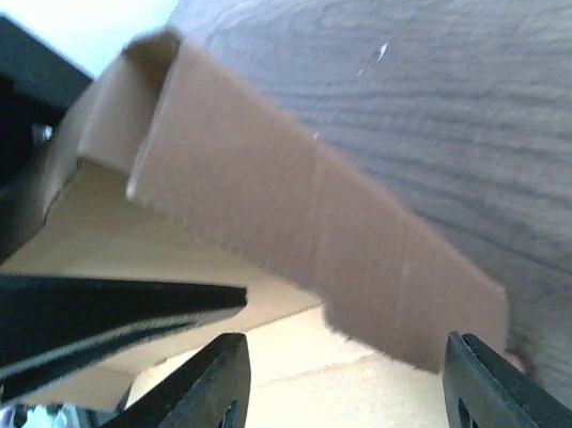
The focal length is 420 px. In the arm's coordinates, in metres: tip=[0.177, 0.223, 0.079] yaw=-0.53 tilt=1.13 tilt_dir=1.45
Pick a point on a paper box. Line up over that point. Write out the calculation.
Paper box: at (300, 209)
Going straight down, the gripper lands at: (478, 391)
Offset right in the image: about 0.010 m, ignoring height (the point only appears left of the landing spot because of the viewpoint)
Offset up in the image: about 0.023 m
Image right, in the arm's axes = (cos(yaw), sin(yaw)) = (cos(-0.53), sin(-0.53)) = (0.863, -0.506)
Image up, in the arm's axes = (-sin(yaw), cos(yaw)) = (0.506, 0.863)
Move = offset right * image right + offset up * image up = 0.010 * (0.863, -0.506) + 0.023 * (0.506, 0.863) = (0.020, 0.015) m
New position = tip + move = (0.177, 0.223) + (0.020, 0.015) = (0.197, 0.238) m
Distance to move = sqrt(0.020^2 + 0.015^2) = 0.025 m
Lined up already (within 0.02 m)? 0.025 >= 0.02, so no
